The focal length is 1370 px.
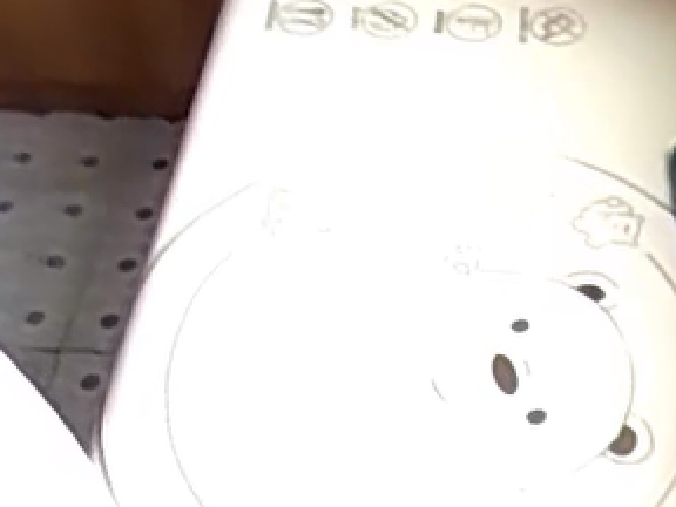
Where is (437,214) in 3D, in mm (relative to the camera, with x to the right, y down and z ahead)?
(69, -26, 935)

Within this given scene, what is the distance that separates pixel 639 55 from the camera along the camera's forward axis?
39.22 inches

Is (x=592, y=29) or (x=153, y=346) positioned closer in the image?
(x=153, y=346)

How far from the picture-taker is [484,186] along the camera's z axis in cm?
95.6

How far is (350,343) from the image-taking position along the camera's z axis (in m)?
0.873

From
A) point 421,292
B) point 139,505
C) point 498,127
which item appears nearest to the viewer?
point 139,505

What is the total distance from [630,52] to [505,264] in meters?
0.214

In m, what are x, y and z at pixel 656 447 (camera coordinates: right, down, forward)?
(0.187, 0.114, 0.792)

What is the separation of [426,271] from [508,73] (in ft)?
0.701

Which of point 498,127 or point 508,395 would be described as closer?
point 508,395

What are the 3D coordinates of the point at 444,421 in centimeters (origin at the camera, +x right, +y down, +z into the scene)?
(6.5, 10.2, 82.7)

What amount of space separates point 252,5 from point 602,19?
0.915 ft

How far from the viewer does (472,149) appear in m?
0.999

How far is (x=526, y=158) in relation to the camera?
0.970 meters

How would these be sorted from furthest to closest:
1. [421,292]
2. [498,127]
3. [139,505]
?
[498,127] > [421,292] > [139,505]

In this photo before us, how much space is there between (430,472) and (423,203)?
0.220 metres

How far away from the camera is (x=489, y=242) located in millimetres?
906

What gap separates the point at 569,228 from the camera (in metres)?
0.912

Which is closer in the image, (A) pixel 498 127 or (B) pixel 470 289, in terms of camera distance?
(B) pixel 470 289

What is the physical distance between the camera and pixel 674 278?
87.1 centimetres

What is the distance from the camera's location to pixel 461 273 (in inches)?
35.23

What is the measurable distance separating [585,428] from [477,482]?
72mm

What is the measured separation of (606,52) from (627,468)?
13.88 inches
